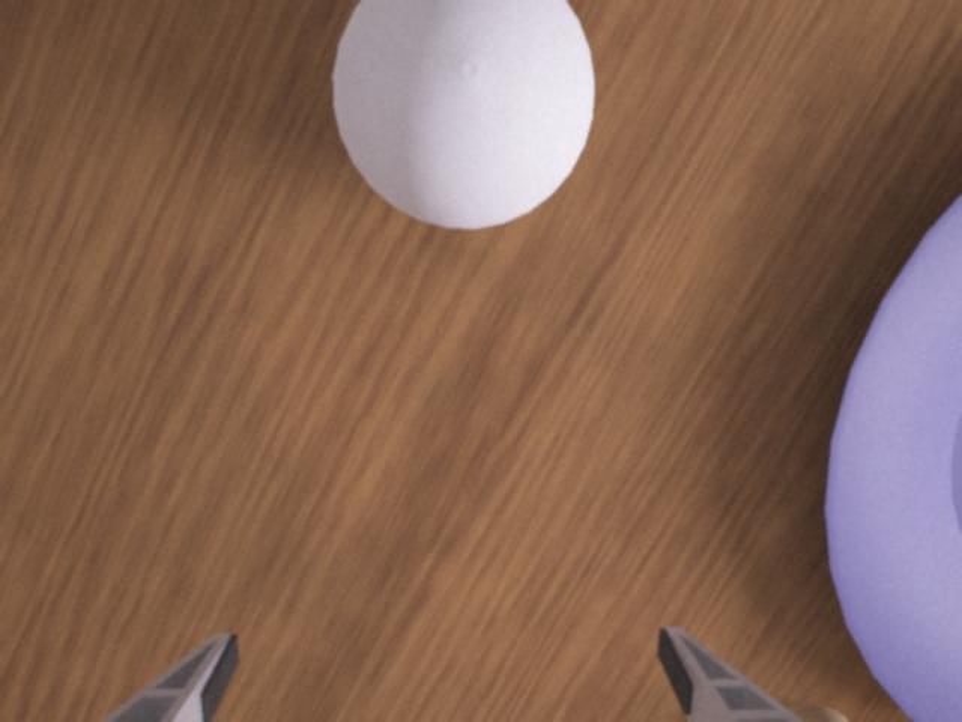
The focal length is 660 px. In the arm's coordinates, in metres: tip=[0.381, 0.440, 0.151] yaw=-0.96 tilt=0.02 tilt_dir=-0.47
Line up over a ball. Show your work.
Ball: pixel (463, 104)
Where the gripper would land: (447, 497)
Offset right in the picture ~ 0.002 m
Offset up in the picture ~ 0.101 m
Picture right, in the arm's axes = (cos(yaw), sin(yaw)) = (cos(-0.96), sin(-0.96)) = (0.574, -0.819)
Picture up, in the arm's axes = (-sin(yaw), cos(yaw)) = (0.819, 0.574)
Move = offset right * picture right + offset up * picture up = 0.002 * (0.574, -0.819) + 0.101 * (0.819, 0.574) = (0.084, 0.056) m
Target = tip + move = (0.381, 0.440) + (0.084, 0.056) = (0.465, 0.496) m
Length of the move = sqrt(0.084**2 + 0.056**2) = 0.101 m
Lined up before the move (within 0.02 m)? 0.101 >= 0.02, so no
